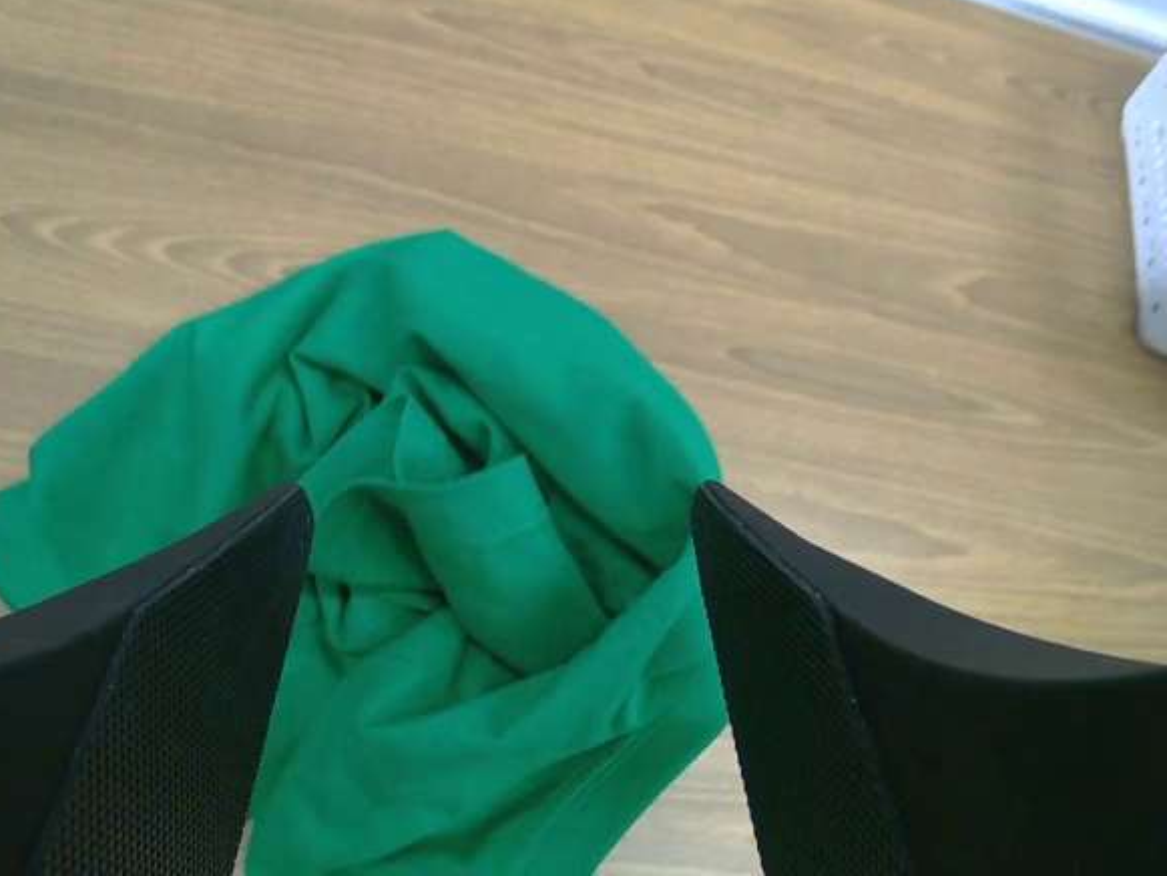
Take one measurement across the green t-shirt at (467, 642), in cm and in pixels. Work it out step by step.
Real span ≈ 24.5 cm
Edge pixels: (190, 322), (632, 832)
Span in pixels = sqrt((632 - 190)^2 + (832 - 322)^2) = 675 px
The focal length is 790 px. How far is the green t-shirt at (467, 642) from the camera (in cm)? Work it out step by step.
Distance from the camera = focal length * real span / span in pixels = 790 * 24.5 / 675 = 28.7 cm
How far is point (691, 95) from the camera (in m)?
0.44
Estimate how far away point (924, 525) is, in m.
0.38
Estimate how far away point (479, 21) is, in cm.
42.1
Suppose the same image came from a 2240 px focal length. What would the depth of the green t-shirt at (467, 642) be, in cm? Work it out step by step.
Distance from the camera = focal length * real span / span in pixels = 2240 * 24.5 / 675 = 81.3 cm
